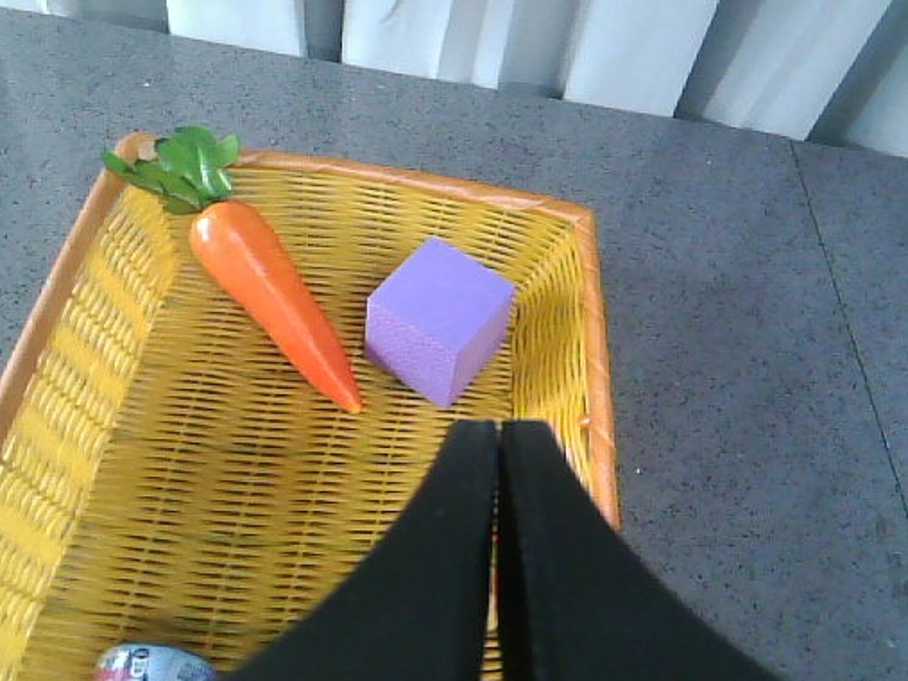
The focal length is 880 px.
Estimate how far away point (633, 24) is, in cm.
66.8
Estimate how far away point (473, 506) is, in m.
0.088
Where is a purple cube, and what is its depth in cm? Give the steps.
Location: (441, 309)
Endpoints: (397, 376), (475, 261)
Span in pixels = sqrt((475 - 397)**2 + (376 - 261)**2) = 139 px
True span ~ 7.9 cm
Distance from the camera = focal length * true span / span in pixels = 880 * 7.9 / 139 = 50.0 cm
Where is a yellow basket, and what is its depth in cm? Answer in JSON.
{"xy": [158, 488], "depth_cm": 44.7}
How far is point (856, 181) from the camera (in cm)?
74.0
